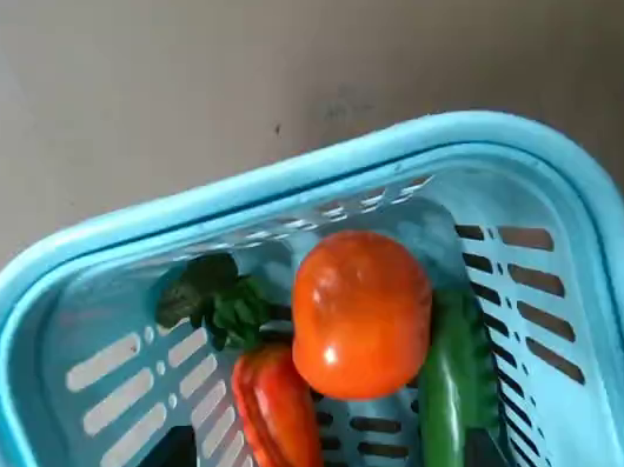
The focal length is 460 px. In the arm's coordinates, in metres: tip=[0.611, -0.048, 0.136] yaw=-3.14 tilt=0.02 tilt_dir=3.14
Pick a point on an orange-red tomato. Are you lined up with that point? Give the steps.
Orange-red tomato: at (363, 293)
Where the gripper would land: (338, 378)
Error right in the picture ≈ 0.011 m
Error up in the picture ≈ 0.039 m
Picture right, in the arm's axes = (cos(yaw), sin(yaw)) = (cos(-3.14), sin(-3.14)) = (-1.000, -0.002)
Picture up, in the arm's axes = (-sin(yaw), cos(yaw)) = (0.002, -1.000)
Move = error right × picture right + error up × picture up = 0.011 × (-1.000, -0.002) + 0.039 × (0.002, -1.000) = (-0.011, -0.039) m
New position = tip + move = (0.611, -0.048) + (-0.011, -0.039) = (0.600, -0.087) m
Distance to move = √((-0.011)² + (-0.039)²) = 0.041 m
Lined up (within 0.02 m)? 0.041 ≥ 0.02, so no
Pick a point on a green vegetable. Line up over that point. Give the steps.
Green vegetable: at (457, 375)
Where the gripper would land: (338, 378)
Error right in the picture ≈ 0.064 m
Error up in the picture ≈ -0.014 m
Picture right, in the arm's axes = (cos(yaw), sin(yaw)) = (cos(-3.14), sin(-3.14)) = (-1.000, -0.002)
Picture up, in the arm's axes = (-sin(yaw), cos(yaw)) = (0.002, -1.000)
Move = error right × picture right + error up × picture up = 0.064 × (-1.000, -0.002) + (-0.014) × (0.002, -1.000) = (-0.064, 0.014) m
New position = tip + move = (0.611, -0.048) + (-0.064, 0.014) = (0.547, -0.034) m
Distance to move = √((-0.064)² + 0.014²) = 0.066 m
Lined up already (within 0.02 m)? 0.066 ≥ 0.02, so no
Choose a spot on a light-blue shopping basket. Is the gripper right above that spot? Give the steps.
Light-blue shopping basket: at (502, 206)
Where the gripper would land: (338, 378)
Error right in the picture ≈ 0.064 m
Error up in the picture ≈ 0.076 m
Picture right, in the arm's axes = (cos(yaw), sin(yaw)) = (cos(-3.14), sin(-3.14)) = (-1.000, -0.002)
Picture up, in the arm's axes = (-sin(yaw), cos(yaw)) = (0.002, -1.000)
Move = error right × picture right + error up × picture up = 0.064 × (-1.000, -0.002) + 0.076 × (0.002, -1.000) = (-0.064, -0.076) m
New position = tip + move = (0.611, -0.048) + (-0.064, -0.076) = (0.547, -0.124) m
Distance to move = √((-0.064)² + (-0.076)²) = 0.099 m
Lined up (within 0.02 m)? 0.099 ≥ 0.02, so no
